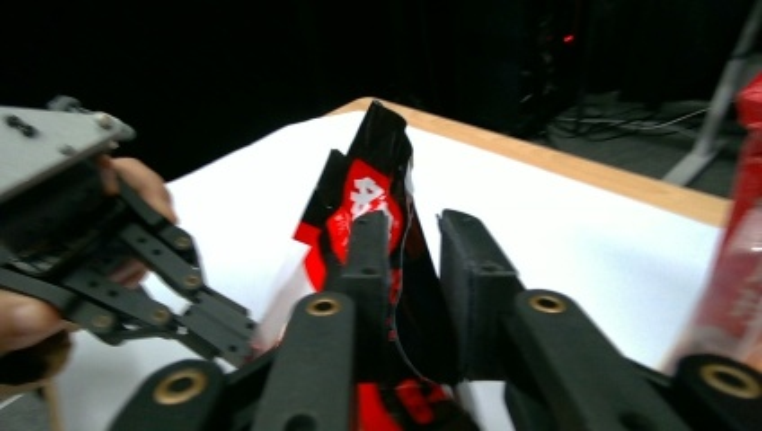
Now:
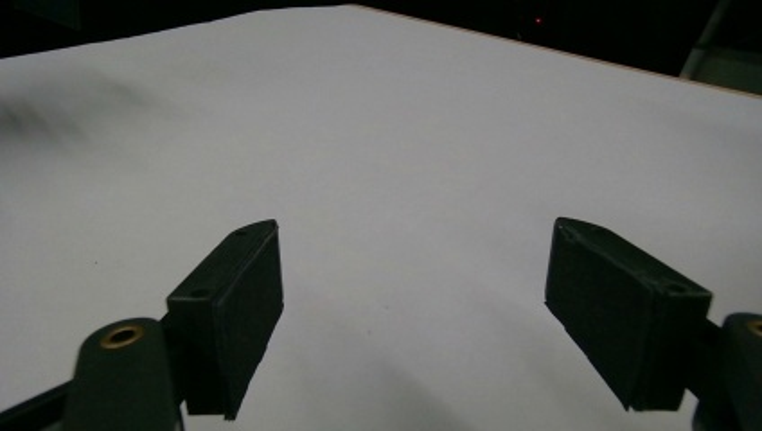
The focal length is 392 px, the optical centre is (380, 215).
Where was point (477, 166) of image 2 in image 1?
hidden
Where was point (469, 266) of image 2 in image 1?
hidden
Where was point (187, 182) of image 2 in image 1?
hidden
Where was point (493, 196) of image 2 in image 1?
hidden
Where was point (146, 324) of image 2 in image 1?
on the gripper
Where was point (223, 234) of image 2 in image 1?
hidden
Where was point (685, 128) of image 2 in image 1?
[605, 256]
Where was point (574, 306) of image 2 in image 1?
on the gripper
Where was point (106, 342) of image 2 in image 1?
on the gripper
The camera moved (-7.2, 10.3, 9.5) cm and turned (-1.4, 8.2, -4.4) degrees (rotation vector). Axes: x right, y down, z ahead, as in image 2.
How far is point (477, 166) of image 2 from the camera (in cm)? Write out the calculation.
Same point in image 1: hidden, so can't triangulate
Depth by eye ≈ 23.9 cm
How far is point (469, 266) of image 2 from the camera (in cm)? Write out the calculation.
Same point in image 1: hidden, so can't triangulate
Depth by eye ≈ 17.5 cm
